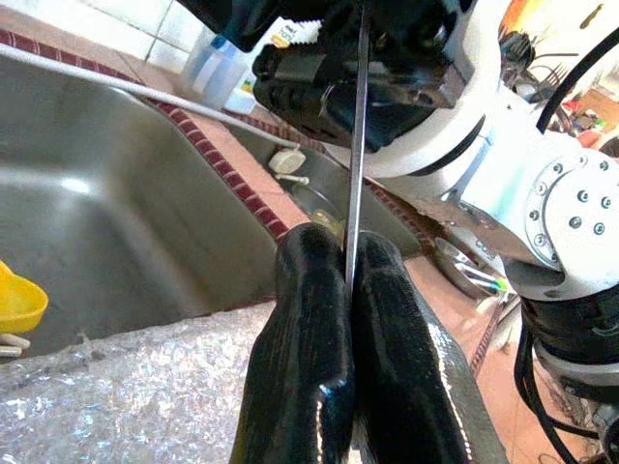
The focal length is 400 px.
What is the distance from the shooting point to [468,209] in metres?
0.162

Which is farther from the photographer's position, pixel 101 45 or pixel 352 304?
pixel 101 45

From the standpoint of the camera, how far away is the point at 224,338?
0.638ft

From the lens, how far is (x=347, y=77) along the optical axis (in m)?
0.107

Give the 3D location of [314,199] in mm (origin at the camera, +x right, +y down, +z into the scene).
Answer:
(8, -74, 859)

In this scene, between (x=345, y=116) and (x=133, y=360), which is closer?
(x=345, y=116)

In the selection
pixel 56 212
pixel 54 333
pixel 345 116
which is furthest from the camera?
pixel 56 212

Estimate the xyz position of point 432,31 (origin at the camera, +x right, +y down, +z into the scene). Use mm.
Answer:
(28, -46, 88)

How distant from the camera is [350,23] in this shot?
4.14 inches

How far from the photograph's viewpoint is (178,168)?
458 millimetres

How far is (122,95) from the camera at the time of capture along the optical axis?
16.84 inches

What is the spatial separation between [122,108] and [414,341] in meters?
0.465

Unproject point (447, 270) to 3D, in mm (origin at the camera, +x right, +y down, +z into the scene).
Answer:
(226, 61, 648)

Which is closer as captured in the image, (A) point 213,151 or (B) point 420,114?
(B) point 420,114

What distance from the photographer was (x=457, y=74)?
9.8 cm

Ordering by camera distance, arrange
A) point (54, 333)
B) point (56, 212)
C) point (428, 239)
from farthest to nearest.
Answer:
point (428, 239), point (56, 212), point (54, 333)

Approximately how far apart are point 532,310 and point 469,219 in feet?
0.248

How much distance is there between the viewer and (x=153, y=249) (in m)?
0.464

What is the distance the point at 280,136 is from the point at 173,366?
575mm

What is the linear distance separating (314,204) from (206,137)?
416mm

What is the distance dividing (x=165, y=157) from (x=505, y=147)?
1.314 feet

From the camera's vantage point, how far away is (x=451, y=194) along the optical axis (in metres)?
0.157

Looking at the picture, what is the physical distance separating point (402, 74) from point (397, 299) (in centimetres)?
5.9
